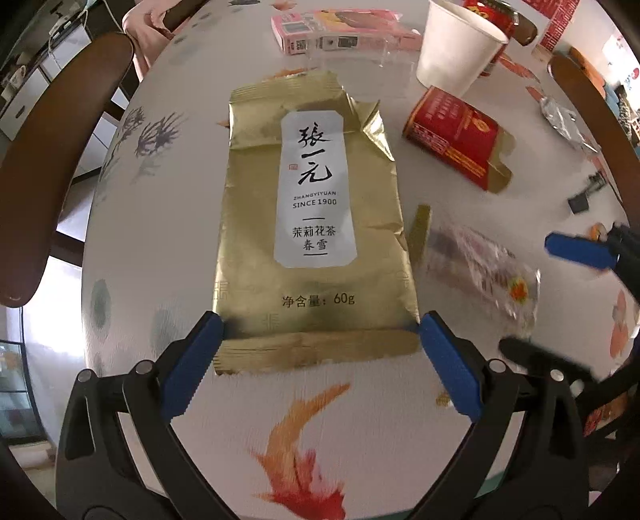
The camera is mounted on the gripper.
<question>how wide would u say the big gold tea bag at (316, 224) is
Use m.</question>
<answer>About 0.097 metres across.</answer>
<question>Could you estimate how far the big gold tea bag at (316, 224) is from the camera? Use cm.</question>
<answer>12.3 centimetres, roughly.</answer>
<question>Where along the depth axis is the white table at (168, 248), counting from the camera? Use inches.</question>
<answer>5.5 inches from the camera.</answer>
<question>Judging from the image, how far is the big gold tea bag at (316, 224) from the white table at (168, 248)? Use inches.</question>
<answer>I'd say 3.9 inches.</answer>
